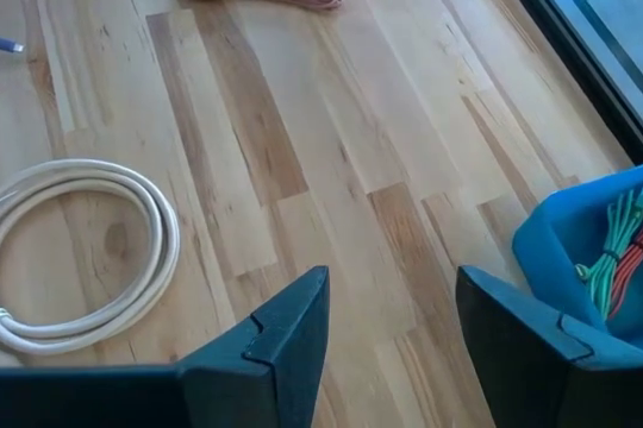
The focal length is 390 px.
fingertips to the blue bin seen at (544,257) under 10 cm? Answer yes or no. No.
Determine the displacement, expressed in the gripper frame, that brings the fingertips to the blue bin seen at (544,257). Right 12.7 cm, down 7.6 cm, forward 16.5 cm.
